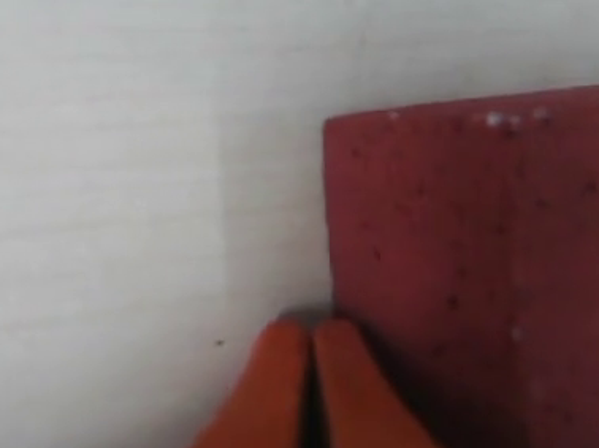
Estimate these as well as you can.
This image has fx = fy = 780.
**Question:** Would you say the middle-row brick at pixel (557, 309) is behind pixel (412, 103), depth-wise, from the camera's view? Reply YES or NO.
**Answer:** NO.

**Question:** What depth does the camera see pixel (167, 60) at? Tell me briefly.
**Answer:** Looking through the camera, pixel (167, 60) is about 11.4cm away.

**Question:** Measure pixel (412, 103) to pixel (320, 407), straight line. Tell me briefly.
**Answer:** The 3D distance between pixel (412, 103) and pixel (320, 407) comes to 5.7cm.

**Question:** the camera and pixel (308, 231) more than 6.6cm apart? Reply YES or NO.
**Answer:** YES.

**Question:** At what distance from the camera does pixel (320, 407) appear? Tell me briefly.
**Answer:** Relative to the camera, pixel (320, 407) sits at a depth of 9.8cm.

